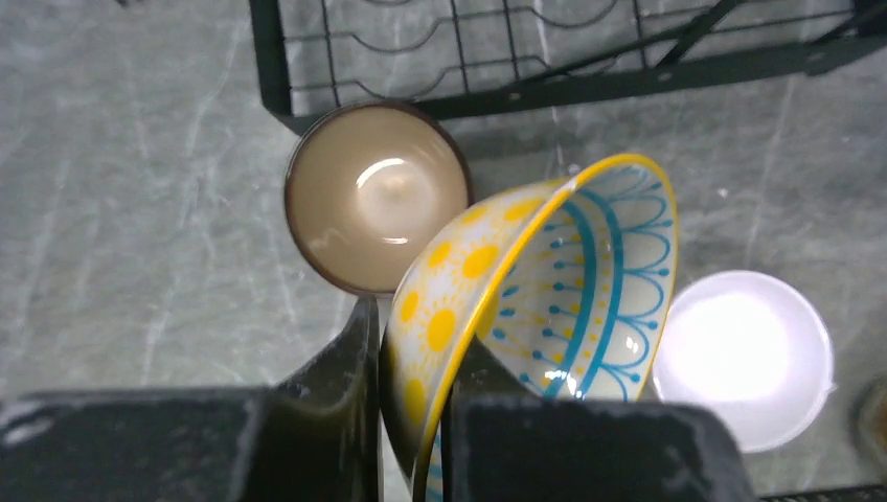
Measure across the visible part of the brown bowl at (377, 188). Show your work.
Actual size: about 10.9 cm
Edge pixels: (307, 260), (430, 119)
Size in pixels = sqrt((430 - 307)^2 + (260 - 119)^2) = 187 px
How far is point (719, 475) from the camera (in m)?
0.03
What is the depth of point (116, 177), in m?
0.34
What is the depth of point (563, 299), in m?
0.18
